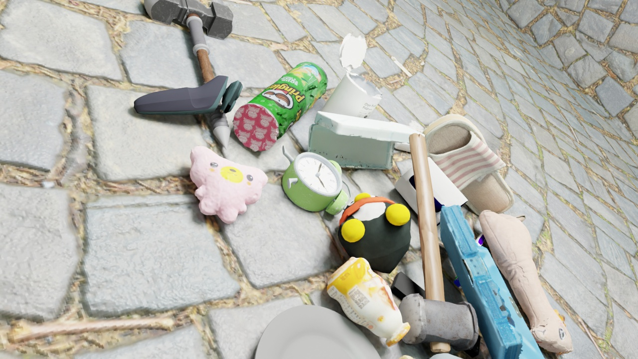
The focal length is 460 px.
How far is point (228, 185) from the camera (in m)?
0.532
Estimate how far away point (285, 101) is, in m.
0.690
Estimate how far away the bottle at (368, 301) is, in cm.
55.3
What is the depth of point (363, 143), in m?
0.708
